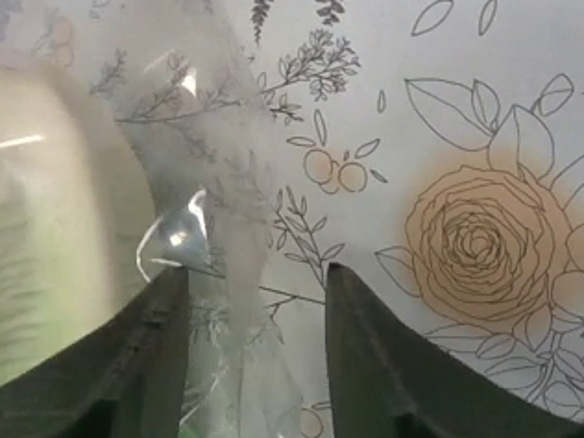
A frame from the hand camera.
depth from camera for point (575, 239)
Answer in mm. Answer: about 170 mm
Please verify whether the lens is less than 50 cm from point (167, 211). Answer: yes
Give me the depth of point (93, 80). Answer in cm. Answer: about 23.5 cm
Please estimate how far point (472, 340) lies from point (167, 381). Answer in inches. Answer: about 3.8 in
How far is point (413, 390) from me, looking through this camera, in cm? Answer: about 8.6 cm
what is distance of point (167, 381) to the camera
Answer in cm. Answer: about 11.7 cm
